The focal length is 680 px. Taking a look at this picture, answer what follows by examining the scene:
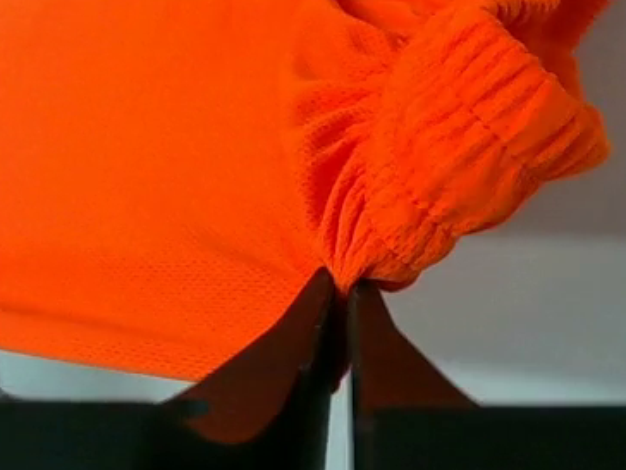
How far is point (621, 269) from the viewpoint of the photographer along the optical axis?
0.300 m

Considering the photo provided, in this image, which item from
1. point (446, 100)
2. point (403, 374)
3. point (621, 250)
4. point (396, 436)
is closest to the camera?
point (396, 436)

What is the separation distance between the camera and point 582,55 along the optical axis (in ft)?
0.961

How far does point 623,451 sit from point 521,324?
1.062 feet

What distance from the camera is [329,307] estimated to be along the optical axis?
121 millimetres

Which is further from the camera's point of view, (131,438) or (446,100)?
(446,100)

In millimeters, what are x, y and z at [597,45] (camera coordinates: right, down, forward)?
(127, -85, 288)

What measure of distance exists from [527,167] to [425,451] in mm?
124

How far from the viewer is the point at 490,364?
14.03 inches

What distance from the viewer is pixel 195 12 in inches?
11.61

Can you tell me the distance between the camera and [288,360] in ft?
0.306

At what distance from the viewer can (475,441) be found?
0.032 m

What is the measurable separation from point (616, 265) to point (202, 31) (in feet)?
0.699

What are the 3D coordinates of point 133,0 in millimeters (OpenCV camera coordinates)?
(-84, -110, 318)

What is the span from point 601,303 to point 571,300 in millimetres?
14

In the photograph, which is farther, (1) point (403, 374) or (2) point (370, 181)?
(2) point (370, 181)

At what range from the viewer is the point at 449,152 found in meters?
0.147

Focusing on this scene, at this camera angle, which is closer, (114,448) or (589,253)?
(114,448)

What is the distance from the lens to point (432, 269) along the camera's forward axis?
370 mm

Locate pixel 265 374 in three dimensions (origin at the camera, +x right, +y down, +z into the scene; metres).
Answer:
(-0.006, 0.018, 0.088)

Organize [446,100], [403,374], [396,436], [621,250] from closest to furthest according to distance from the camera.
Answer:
1. [396,436]
2. [403,374]
3. [446,100]
4. [621,250]

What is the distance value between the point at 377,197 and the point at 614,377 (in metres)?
0.219

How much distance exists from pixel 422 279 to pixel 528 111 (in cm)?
23.8
